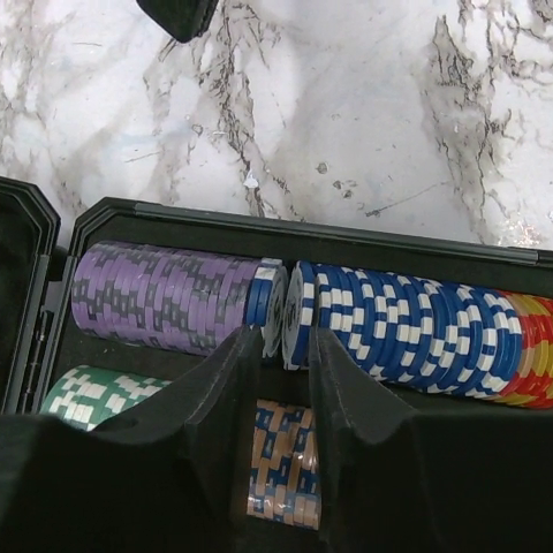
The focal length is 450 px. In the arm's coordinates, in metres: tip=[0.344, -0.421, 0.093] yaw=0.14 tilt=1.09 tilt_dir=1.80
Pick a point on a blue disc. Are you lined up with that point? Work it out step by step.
Blue disc: at (463, 323)
Spot straight below the gripper: (287, 340)
Offset right in the picture ≈ 0.058 m
Offset up in the picture ≈ 0.005 m
Picture right, in the arm's axes = (cos(yaw), sin(yaw)) = (cos(0.14), sin(0.14)) = (0.990, 0.140)
Picture up, in the arm's axes = (-sin(yaw), cos(yaw)) = (-0.140, 0.990)
Move = offset right × picture right + offset up × picture up = 0.058 × (0.990, 0.140) + 0.005 × (-0.140, 0.990) = (0.057, 0.013) m
New position = tip + move = (0.344, -0.421) + (0.057, 0.013) = (0.401, -0.408) m
Distance to move = √(0.057² + 0.013²) = 0.058 m
Lined up (within 0.02 m)? 0.058 ≥ 0.02, so no
